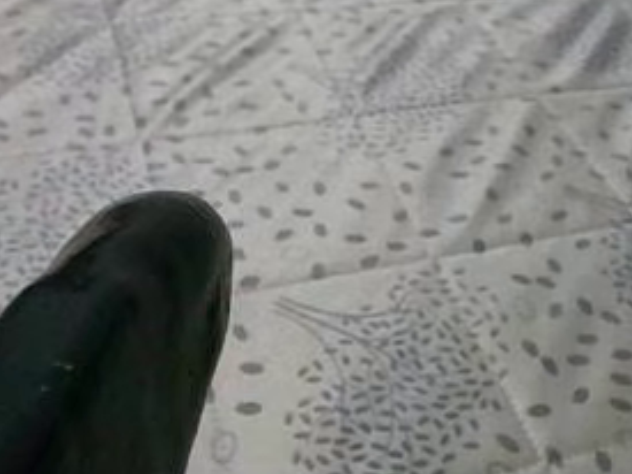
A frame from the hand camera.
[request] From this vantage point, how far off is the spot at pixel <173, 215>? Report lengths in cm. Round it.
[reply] 10 centimeters
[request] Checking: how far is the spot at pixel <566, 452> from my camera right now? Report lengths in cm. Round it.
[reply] 31 centimeters
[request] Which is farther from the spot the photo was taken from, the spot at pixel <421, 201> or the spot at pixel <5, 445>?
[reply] the spot at pixel <421, 201>
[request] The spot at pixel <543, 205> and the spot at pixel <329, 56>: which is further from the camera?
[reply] the spot at pixel <329, 56>
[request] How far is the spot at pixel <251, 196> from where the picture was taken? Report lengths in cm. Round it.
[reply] 40 centimeters
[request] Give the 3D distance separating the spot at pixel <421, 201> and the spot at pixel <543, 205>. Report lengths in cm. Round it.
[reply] 5 centimeters
